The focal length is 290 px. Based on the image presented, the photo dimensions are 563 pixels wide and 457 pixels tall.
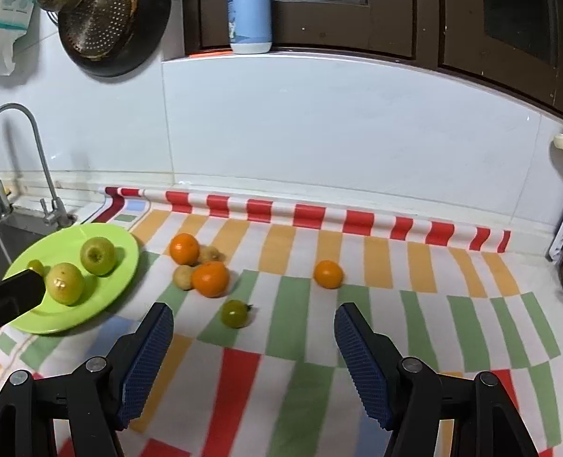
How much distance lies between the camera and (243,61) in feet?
1.127

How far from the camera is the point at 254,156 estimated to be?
420 millimetres

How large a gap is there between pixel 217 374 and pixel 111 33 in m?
0.457

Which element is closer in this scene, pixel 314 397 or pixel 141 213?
pixel 314 397

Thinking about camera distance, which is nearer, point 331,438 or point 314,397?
point 331,438

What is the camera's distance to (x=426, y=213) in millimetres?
409

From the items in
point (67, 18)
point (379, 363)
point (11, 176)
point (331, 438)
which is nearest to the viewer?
point (379, 363)

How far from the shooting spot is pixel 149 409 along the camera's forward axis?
0.193 meters

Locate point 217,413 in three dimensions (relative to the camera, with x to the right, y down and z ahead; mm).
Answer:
(-50, 154, 201)

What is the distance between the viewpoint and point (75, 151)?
1.507ft

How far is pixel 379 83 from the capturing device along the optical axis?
13.09 inches

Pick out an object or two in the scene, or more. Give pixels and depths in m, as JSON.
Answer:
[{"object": "green apple", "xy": [98, 256], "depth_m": 0.302}, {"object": "yellow-green fruit", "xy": [64, 283], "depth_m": 0.250}, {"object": "small orange", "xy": [328, 274], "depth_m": 0.326}, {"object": "green tomato", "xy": [234, 312], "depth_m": 0.273}, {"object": "lime green plate", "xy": [123, 271], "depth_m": 0.314}]

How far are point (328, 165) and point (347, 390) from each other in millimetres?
298

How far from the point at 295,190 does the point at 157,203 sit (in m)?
0.241

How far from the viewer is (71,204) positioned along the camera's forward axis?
488 mm

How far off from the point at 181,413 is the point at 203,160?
14.12 inches

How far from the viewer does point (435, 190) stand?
15.64 inches

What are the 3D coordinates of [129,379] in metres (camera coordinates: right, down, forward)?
(-0.042, 0.043, 0.065)
